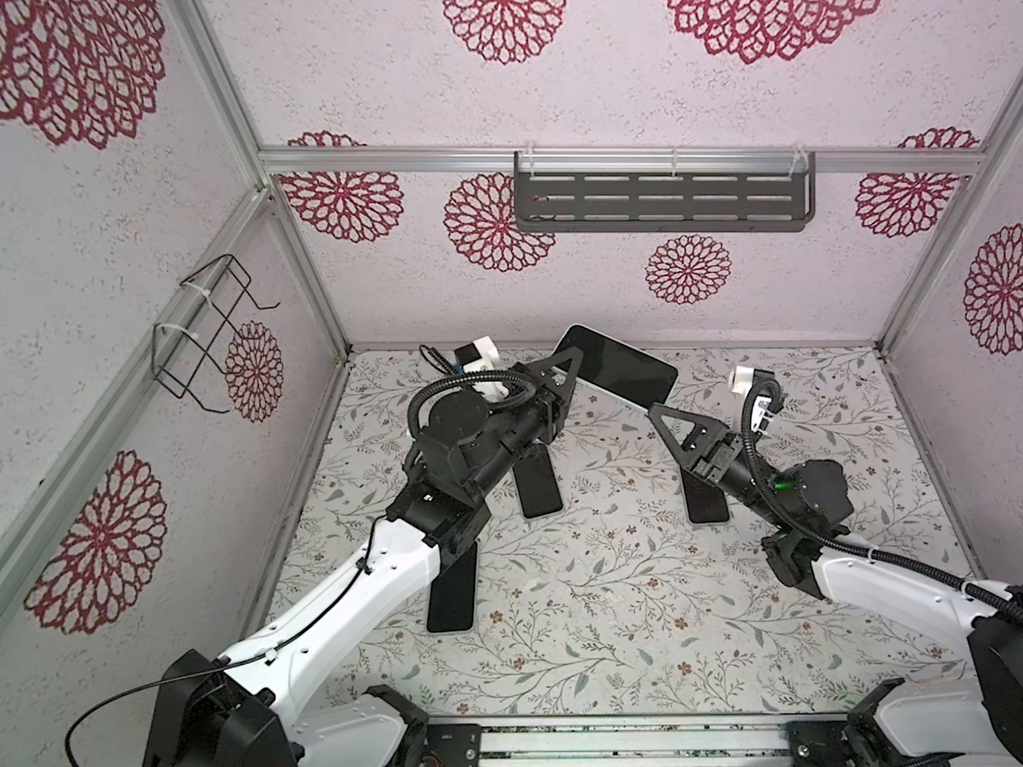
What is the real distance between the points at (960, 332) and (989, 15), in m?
0.502
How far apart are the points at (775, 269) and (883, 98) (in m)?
0.338
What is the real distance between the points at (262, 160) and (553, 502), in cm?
73.3
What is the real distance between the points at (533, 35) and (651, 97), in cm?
19.3
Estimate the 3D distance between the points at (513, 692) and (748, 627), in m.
0.357
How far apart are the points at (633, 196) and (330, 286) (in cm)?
63.4
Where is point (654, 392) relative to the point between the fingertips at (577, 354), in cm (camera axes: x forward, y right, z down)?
-2.2, 9.1, 4.5
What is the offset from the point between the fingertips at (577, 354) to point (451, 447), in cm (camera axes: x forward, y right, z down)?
-17.8, -10.9, 9.8
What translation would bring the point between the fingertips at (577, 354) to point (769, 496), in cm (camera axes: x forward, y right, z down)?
-12.6, 19.4, 15.1
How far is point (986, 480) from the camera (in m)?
0.992
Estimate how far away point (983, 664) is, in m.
0.449
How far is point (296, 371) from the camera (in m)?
1.114
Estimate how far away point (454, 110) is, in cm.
89.3
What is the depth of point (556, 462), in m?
1.055
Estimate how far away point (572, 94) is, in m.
0.877
